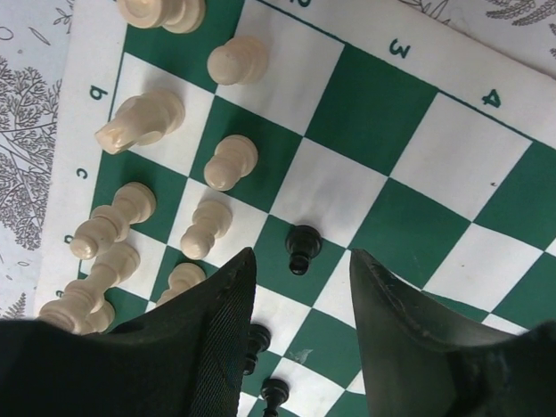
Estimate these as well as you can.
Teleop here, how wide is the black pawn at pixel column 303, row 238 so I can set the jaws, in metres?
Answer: 0.014 metres
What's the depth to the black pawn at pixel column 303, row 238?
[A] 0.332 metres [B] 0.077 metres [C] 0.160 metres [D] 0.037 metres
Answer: C
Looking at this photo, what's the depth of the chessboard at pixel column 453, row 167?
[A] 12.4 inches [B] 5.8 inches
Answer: B
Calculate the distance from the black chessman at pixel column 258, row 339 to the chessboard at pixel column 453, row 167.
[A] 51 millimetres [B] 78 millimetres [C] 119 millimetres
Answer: C
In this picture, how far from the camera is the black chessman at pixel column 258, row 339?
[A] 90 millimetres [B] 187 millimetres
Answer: B
